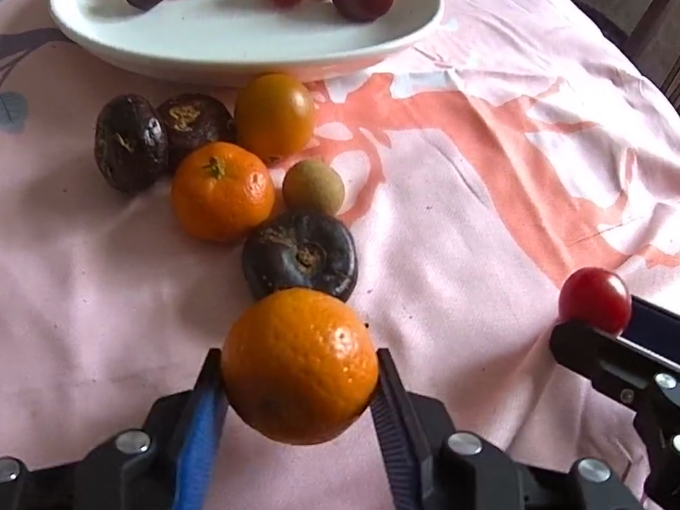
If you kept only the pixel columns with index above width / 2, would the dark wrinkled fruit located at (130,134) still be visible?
no
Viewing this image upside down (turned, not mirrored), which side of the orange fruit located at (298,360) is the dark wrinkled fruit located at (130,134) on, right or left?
right
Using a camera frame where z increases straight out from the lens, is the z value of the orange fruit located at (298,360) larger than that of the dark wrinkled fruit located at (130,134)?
no
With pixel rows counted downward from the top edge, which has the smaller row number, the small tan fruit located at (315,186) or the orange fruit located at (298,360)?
the small tan fruit
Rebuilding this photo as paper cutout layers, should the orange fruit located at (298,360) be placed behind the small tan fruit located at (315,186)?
no
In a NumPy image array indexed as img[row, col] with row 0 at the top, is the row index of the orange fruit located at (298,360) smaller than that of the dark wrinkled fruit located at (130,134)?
no
